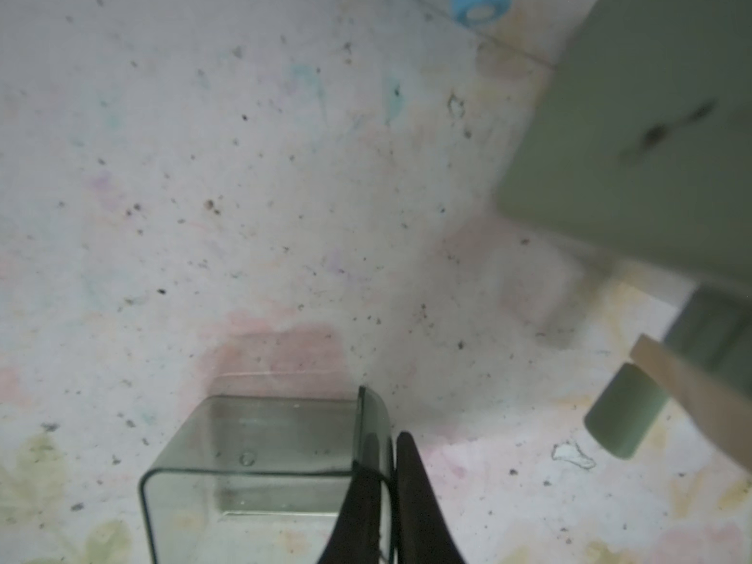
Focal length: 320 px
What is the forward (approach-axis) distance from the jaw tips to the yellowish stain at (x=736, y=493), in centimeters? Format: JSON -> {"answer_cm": 1.5}
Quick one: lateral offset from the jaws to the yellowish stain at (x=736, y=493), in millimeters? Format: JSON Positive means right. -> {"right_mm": 137}
